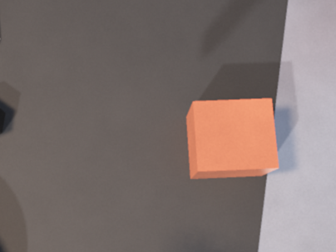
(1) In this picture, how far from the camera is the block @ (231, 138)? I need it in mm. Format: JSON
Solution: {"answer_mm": 193}
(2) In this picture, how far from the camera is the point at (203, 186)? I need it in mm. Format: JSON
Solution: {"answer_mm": 214}
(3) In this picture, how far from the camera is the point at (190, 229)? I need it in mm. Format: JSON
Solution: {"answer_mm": 208}
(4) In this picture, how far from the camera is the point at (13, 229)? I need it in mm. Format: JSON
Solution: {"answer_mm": 202}
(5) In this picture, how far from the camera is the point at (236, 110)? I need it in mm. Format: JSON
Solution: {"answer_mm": 196}
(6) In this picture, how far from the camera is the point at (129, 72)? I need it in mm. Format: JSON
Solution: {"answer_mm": 226}
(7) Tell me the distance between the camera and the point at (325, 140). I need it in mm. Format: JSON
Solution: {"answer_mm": 225}
